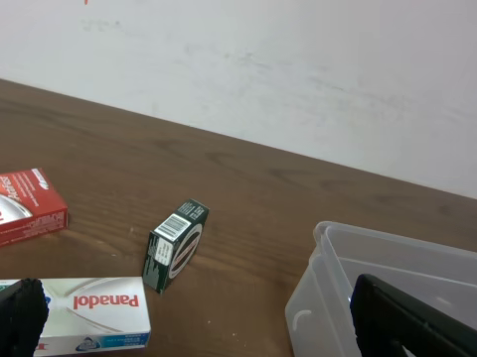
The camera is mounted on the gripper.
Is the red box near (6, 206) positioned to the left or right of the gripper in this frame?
Left, judging by the image.
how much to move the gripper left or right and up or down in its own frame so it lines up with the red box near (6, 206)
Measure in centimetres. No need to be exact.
The sideways and vertical offset from the gripper's axis to the red box near (6, 206) is 17 centimetres left and 8 centimetres down.
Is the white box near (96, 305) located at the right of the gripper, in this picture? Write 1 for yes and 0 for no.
0
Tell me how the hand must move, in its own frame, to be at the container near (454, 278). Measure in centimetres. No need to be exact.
The fingertips will meet the container near (454, 278) after a gripper-frame move of 23 centimetres right, 13 centimetres down and 15 centimetres forward.
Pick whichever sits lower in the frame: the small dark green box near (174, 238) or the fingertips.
The fingertips are lower in the frame.
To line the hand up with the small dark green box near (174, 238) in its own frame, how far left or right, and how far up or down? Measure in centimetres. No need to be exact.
The in-plane displacement from the gripper axis to the small dark green box near (174, 238) amounts to 1 centimetre left and 8 centimetres down.
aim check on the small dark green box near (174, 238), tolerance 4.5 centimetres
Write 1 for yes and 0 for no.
0
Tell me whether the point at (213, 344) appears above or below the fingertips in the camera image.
The point at (213, 344) appears below the fingertips in the camera image.
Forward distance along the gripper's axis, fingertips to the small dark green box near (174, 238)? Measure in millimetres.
The small dark green box near (174, 238) is 141 millimetres ahead.
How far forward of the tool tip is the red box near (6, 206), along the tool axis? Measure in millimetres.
About 177 millimetres, forward only.
